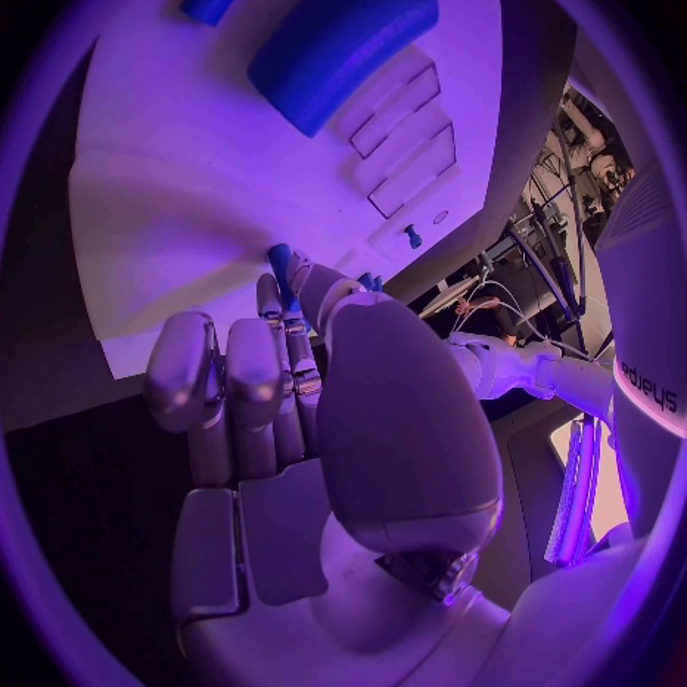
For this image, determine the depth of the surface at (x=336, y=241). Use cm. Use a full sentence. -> From the lens, the surface at (x=336, y=241) is about 17cm away.
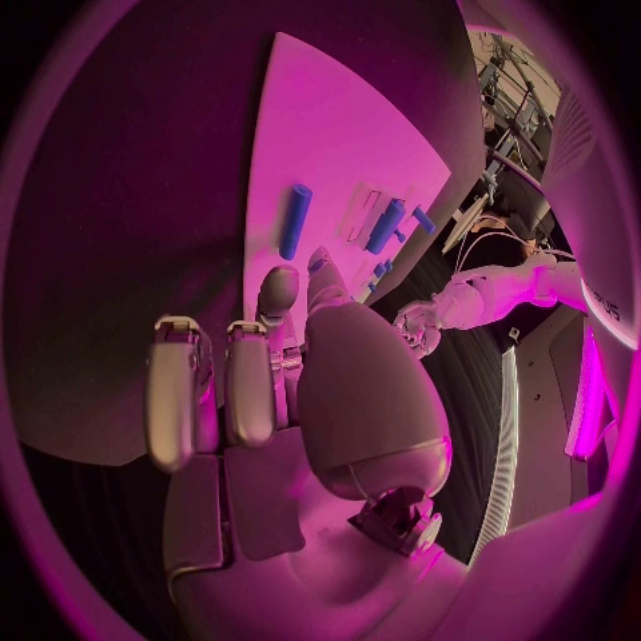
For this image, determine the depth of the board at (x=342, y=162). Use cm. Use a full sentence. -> From the lens, the board at (x=342, y=162) is about 12cm away.
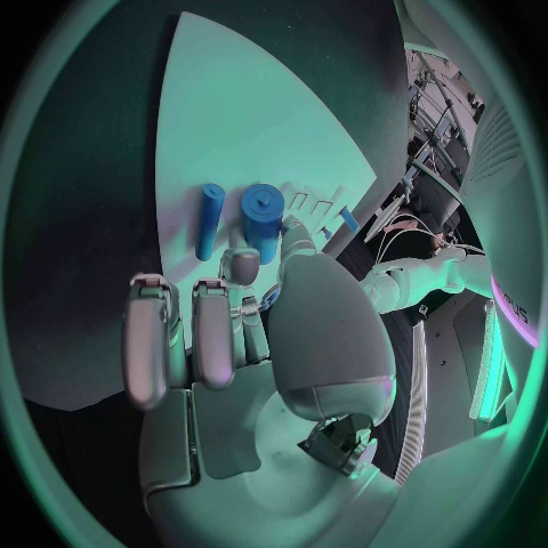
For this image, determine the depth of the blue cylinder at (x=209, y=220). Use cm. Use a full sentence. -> From the lens, the blue cylinder at (x=209, y=220) is about 9cm away.
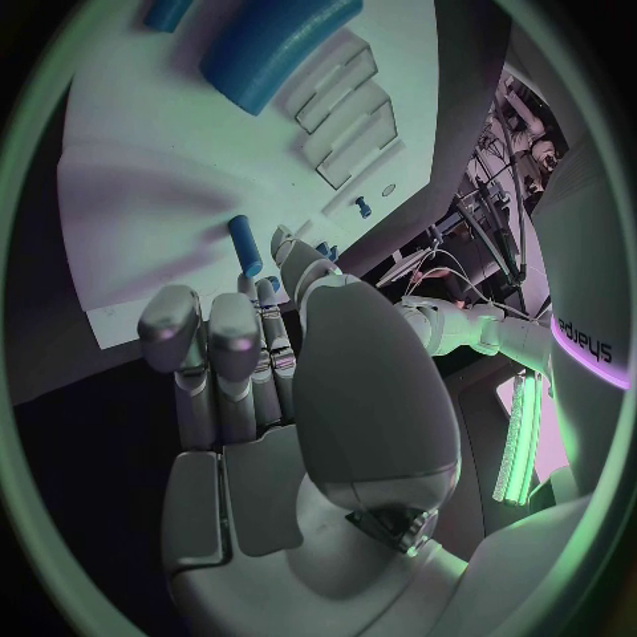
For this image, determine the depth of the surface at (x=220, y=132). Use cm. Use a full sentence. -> From the lens, the surface at (x=220, y=132) is about 7cm away.
